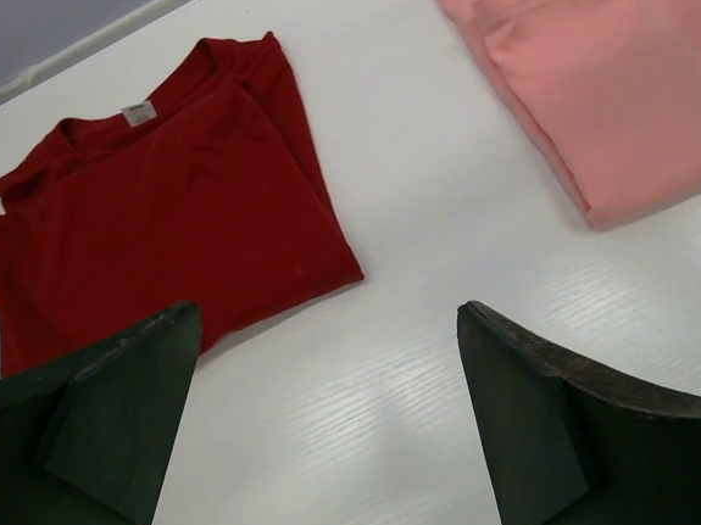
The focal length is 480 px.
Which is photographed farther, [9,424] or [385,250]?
[385,250]

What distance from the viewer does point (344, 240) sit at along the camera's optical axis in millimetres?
331

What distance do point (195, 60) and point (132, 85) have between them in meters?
0.074

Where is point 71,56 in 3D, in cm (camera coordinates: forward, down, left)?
(49.7, -22.0, 29.8)

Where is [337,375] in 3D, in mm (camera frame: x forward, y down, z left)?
(321, 76, 9)

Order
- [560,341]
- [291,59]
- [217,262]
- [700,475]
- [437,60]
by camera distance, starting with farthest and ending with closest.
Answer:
[291,59] → [437,60] → [217,262] → [560,341] → [700,475]

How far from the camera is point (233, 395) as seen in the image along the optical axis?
0.331 meters

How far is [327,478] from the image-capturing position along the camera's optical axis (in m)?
0.301

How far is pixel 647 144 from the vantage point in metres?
0.310

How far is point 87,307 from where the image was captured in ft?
1.143

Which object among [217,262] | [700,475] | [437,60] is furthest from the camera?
[437,60]

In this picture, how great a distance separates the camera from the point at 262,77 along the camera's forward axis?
1.296 feet

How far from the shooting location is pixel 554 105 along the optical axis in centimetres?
34.0

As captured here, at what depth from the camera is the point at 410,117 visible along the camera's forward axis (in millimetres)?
372

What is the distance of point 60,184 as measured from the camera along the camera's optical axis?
38.8 centimetres

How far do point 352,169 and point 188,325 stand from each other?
24.6 centimetres

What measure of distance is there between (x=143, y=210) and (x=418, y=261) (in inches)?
8.52

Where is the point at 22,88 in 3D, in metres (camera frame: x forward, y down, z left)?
(0.500, -0.187, 0.353)

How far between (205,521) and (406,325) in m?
0.183

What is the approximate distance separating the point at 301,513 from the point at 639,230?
281 mm

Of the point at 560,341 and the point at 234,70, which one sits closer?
the point at 560,341

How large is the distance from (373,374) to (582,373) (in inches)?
9.30

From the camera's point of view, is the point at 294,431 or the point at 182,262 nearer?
the point at 294,431
